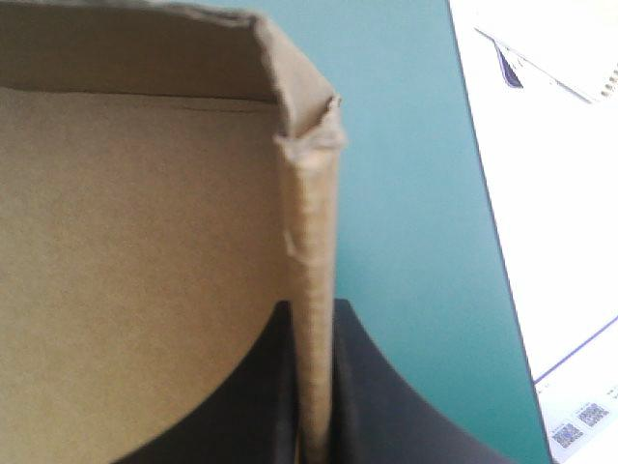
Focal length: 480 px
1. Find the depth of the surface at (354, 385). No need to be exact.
Along the camera's viewing axis, the surface at (354, 385) is 0.08 metres out.
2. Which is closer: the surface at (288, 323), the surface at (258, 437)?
Of the surface at (288, 323) and the surface at (258, 437), the camera is closer to the surface at (258, 437).
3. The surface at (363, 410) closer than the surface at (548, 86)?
yes
